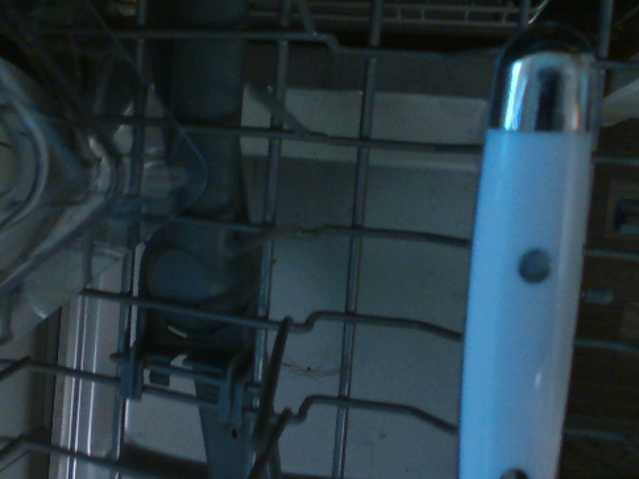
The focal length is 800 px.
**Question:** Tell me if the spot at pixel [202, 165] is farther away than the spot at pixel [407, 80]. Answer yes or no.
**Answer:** No.

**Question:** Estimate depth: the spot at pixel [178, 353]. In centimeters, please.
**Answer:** 31

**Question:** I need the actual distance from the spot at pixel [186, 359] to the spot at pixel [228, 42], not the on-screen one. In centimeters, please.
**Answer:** 12

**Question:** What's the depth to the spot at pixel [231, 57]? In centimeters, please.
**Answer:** 31

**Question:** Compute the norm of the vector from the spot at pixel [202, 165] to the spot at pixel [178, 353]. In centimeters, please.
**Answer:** 8

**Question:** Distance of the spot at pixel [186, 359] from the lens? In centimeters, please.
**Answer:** 31

